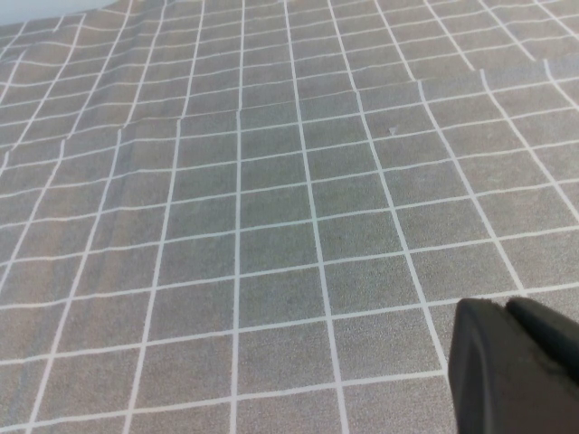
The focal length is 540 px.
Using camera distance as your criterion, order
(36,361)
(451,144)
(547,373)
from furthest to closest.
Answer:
(451,144), (36,361), (547,373)

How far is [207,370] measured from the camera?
265 mm

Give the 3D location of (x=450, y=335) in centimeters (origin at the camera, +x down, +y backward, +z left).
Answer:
(5.2, -25.7, -7.7)

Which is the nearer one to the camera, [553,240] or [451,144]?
[553,240]

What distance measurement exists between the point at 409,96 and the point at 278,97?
10.5 cm

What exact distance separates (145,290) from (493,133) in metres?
0.244

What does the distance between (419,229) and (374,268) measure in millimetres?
39

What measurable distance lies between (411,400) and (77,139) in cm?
34.8

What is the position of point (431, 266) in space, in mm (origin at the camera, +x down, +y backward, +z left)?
(22, -290, -77)

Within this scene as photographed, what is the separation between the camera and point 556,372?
0.083 metres

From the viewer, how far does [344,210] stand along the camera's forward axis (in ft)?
1.093

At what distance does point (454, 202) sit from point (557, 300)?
0.084m

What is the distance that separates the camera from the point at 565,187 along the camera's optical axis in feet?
1.043

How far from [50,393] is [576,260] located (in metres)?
0.271

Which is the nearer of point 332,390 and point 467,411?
point 467,411

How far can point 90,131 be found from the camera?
0.463m

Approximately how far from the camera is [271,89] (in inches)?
17.99

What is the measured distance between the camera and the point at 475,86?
0.401m

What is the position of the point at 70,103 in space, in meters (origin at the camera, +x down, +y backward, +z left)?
(-0.113, -0.513, 0.201)

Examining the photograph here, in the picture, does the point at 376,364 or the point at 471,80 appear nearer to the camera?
the point at 376,364

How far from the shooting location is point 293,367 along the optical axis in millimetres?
258

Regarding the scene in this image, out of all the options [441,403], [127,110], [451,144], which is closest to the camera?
[441,403]

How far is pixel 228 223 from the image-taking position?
341 millimetres
